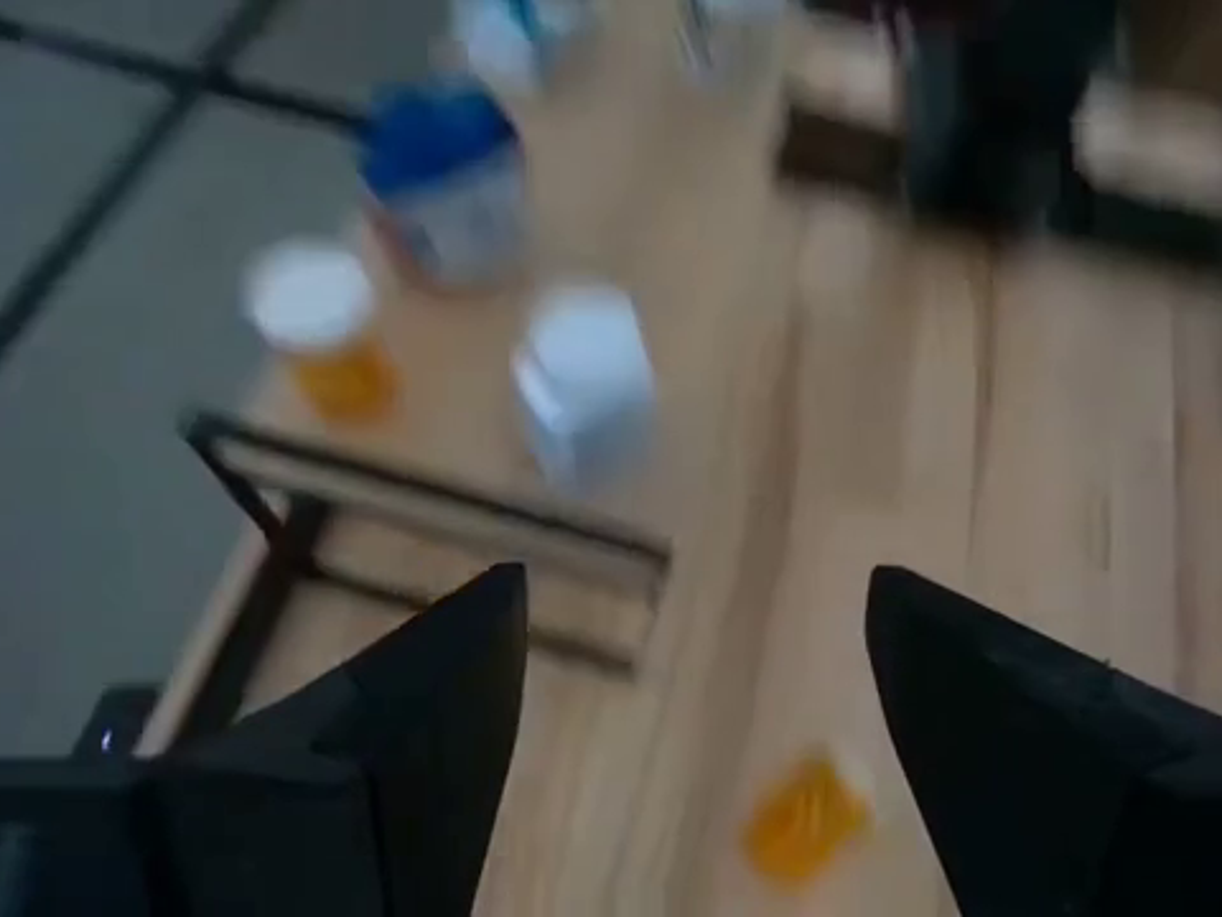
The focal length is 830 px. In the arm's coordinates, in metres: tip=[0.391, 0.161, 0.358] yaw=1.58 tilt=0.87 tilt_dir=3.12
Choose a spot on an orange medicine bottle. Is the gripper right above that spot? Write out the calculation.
Orange medicine bottle: pixel (311, 296)
Where the gripper would land: (631, 851)
Gap right in the image ≈ -0.129 m
Gap up in the image ≈ 0.173 m
Image right, in the arm's axes = (cos(yaw), sin(yaw)) = (cos(1.58), sin(1.58)) = (-0.009, 1.000)
Image up, in the arm's axes = (-sin(yaw), cos(yaw)) = (-1.000, -0.009)
Move = gap right · image right + gap up · image up = -0.129 · (-0.009, 1.000) + 0.173 · (-1.000, -0.009) = (-0.172, -0.131) m
Goal = tip + move = (0.391, 0.161) + (-0.172, -0.131) = (0.219, 0.030) m
Distance to move = √((-0.172)² + (-0.131)²) = 0.216 m
Lined up (within 0.02 m)? 0.216 ≥ 0.02, so no
